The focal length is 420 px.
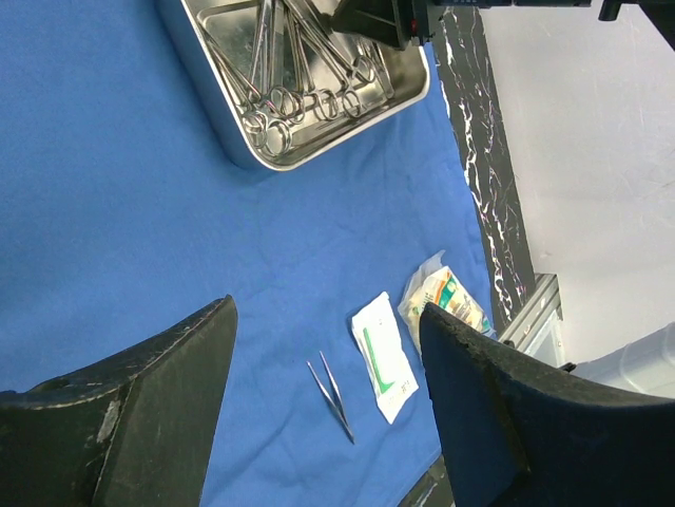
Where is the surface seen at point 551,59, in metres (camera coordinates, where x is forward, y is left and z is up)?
(0.597, -0.323, 0.287)

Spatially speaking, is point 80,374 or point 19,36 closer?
point 80,374

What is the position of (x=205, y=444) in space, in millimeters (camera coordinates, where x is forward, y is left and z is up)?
(115, 35, -53)

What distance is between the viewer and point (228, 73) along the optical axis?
31.4 cm

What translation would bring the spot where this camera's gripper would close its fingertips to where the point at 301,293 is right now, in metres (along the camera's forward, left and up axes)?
(0.208, 0.023, -0.013)

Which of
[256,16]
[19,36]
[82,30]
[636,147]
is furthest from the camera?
[636,147]

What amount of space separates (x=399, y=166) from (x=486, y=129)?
0.23 meters

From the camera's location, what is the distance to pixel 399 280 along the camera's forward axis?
442 millimetres

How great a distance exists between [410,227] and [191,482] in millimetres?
384

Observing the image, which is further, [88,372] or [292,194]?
[292,194]

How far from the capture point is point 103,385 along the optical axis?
7.2cm

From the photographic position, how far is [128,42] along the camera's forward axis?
26.5 cm

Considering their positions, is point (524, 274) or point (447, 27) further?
point (524, 274)

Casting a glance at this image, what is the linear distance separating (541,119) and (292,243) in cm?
50.4

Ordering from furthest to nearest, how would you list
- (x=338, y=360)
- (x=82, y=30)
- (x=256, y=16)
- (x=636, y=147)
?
(x=636, y=147) > (x=338, y=360) > (x=256, y=16) > (x=82, y=30)

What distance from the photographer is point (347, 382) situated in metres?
0.39

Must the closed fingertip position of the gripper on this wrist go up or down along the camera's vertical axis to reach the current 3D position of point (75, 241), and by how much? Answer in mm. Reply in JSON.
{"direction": "up", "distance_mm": 28}

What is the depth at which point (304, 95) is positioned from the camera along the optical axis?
0.36 metres

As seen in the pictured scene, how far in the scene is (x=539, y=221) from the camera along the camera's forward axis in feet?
2.35

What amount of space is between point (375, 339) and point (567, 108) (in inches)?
18.82

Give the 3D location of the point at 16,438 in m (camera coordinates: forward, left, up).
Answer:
(0.049, 0.038, -0.022)

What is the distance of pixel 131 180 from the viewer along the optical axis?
266mm

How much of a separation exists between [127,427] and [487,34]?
695mm

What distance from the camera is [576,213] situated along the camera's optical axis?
0.67m

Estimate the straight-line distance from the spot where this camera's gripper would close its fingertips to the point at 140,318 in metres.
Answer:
0.17

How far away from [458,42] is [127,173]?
470 mm

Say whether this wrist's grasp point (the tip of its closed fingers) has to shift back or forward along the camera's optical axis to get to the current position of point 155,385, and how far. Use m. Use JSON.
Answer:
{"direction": "back", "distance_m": 0.066}
